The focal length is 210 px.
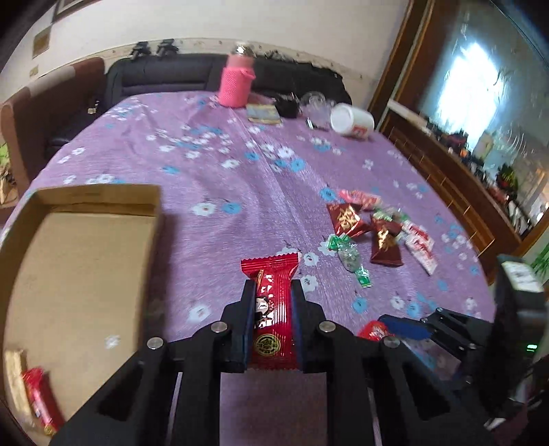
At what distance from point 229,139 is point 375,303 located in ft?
1.118

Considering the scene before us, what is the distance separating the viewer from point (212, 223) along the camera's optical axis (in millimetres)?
219

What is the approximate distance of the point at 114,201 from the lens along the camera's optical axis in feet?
0.585

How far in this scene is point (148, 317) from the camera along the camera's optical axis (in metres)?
0.139

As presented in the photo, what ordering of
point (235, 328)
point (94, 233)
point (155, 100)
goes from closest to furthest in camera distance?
1. point (235, 328)
2. point (94, 233)
3. point (155, 100)

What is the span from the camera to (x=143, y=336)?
125mm

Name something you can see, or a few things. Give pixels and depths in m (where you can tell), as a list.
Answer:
- wooden cabinet (456, 191)
- long red snack bar (272, 308): 0.101 m
- black sofa (164, 77): 0.974 m
- shallow cardboard box (79, 260)
- pink-sleeved bottle (237, 80): 0.418 m
- tipped white jar (351, 120): 0.457 m

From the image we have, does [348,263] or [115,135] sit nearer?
[348,263]

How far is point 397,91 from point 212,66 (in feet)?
4.253

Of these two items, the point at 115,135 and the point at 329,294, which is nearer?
the point at 329,294

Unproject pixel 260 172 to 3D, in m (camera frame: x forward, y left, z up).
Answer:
(0.294, 0.018, 0.083)

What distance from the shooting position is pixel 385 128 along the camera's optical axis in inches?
48.75

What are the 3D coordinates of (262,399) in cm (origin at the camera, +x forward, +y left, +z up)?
(12.0, 0.8, -12.5)

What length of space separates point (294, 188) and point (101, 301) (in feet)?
0.882

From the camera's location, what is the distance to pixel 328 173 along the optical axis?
0.346 m

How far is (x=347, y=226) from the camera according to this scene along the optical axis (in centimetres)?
24.8

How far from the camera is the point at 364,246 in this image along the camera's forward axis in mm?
252

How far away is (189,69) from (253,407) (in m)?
1.564
